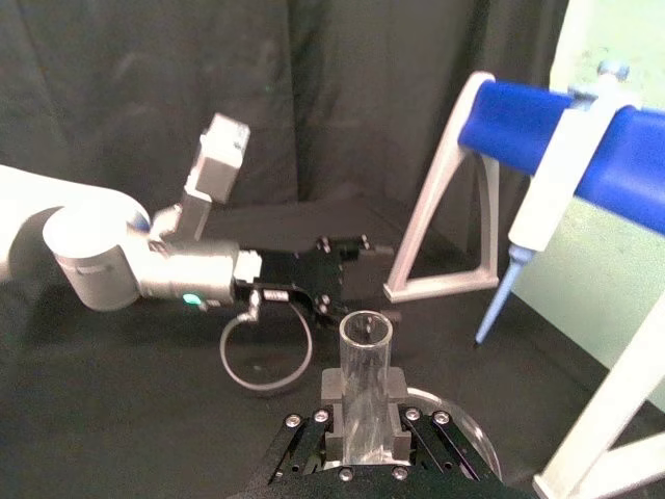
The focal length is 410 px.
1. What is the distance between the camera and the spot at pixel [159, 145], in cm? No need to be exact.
Looks like 69 cm.
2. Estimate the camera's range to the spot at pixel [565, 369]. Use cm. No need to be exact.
43 cm from the camera.
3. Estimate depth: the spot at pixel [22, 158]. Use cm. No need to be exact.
64 cm or so.
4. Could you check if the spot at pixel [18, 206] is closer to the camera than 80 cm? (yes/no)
yes
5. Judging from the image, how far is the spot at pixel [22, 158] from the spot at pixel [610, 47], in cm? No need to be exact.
I'd say 97 cm.
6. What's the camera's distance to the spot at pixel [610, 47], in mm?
Roughly 666 mm.
